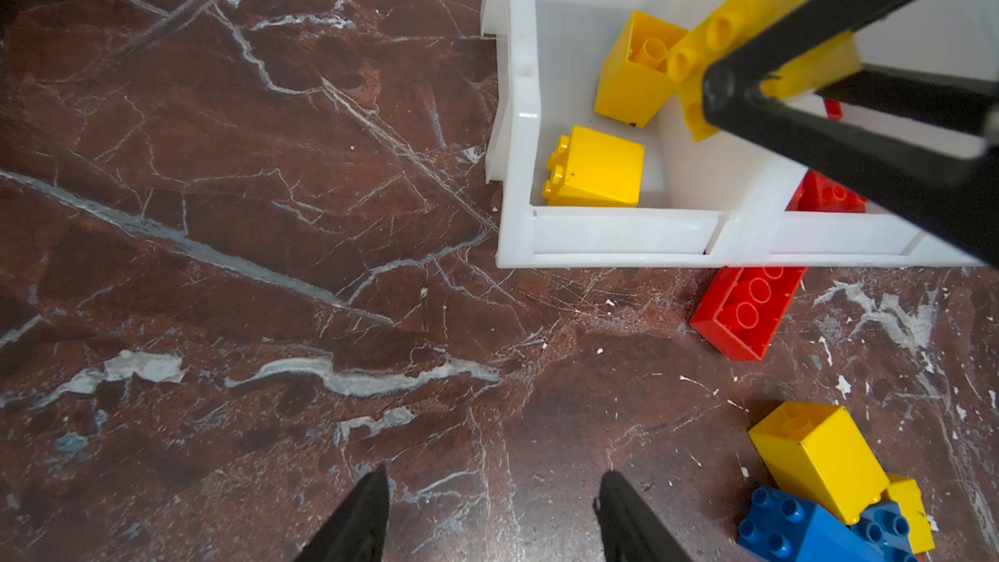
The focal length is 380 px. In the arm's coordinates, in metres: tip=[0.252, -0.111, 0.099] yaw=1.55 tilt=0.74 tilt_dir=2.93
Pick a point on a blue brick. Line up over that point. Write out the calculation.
Blue brick: at (813, 552)
Where the gripper would land: (459, 440)
Offset right in the picture ≈ 0.154 m
Offset up in the picture ≈ -0.043 m
Picture right, in the arm's axes = (cos(yaw), sin(yaw)) = (cos(1.55), sin(1.55)) = (0.021, 1.000)
Picture up, in the arm's axes = (-sin(yaw), cos(yaw)) = (-1.000, 0.021)
Move = offset right × picture right + offset up × picture up = 0.154 × (0.021, 1.000) + (-0.043) × (-1.000, 0.021) = (0.046, 0.153) m
Target = tip + move = (0.252, -0.111) + (0.046, 0.153) = (0.298, 0.042) m
Distance to move = √(0.046² + 0.153²) = 0.160 m
Already lined up (within 0.02 m)? 0.160 ≥ 0.02, so no
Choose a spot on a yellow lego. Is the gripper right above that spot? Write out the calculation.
Yellow lego: at (809, 442)
Where the gripper would land: (459, 440)
Offset right in the picture ≈ 0.161 m
Offset up in the picture ≈ -0.001 m
Picture right, in the arm's axes = (cos(yaw), sin(yaw)) = (cos(1.55), sin(1.55)) = (0.021, 1.000)
Picture up, in the arm's axes = (-sin(yaw), cos(yaw)) = (-1.000, 0.021)
Move = offset right × picture right + offset up × picture up = 0.161 × (0.021, 1.000) + (-0.001) × (-1.000, 0.021) = (0.004, 0.161) m
Target = tip + move = (0.252, -0.111) + (0.004, 0.161) = (0.256, 0.050) m
Distance to move = √(0.004² + 0.161²) = 0.161 m
Lined up (within 0.02 m)? 0.161 ≥ 0.02, so no
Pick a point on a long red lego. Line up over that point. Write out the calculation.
Long red lego: at (742, 310)
Where the gripper would land: (459, 440)
Offset right in the picture ≈ 0.147 m
Offset up in the picture ≈ 0.060 m
Picture right, in the arm's axes = (cos(yaw), sin(yaw)) = (cos(1.55), sin(1.55)) = (0.021, 1.000)
Picture up, in the arm's axes = (-sin(yaw), cos(yaw)) = (-1.000, 0.021)
Move = offset right × picture right + offset up × picture up = 0.147 × (0.021, 1.000) + 0.060 × (-1.000, 0.021) = (-0.057, 0.148) m
Target = tip + move = (0.252, -0.111) + (-0.057, 0.148) = (0.195, 0.037) m
Distance to move = √((-0.057)² + 0.148²) = 0.159 m
Already lined up (within 0.02 m)? 0.159 ≥ 0.02, so no
